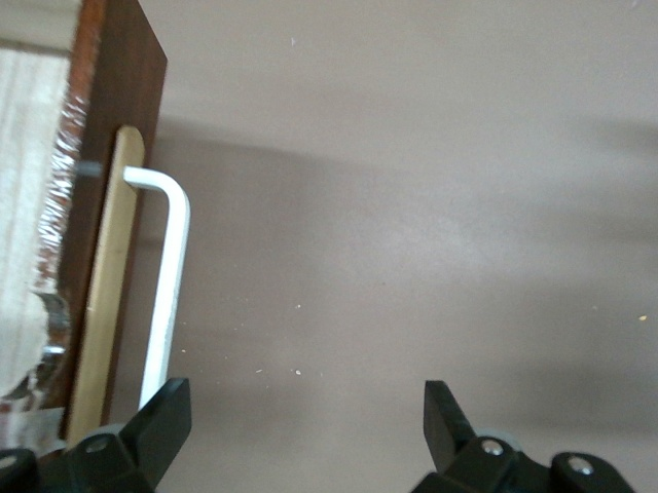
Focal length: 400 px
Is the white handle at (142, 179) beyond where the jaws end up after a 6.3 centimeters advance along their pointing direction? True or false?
false
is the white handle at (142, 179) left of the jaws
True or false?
true
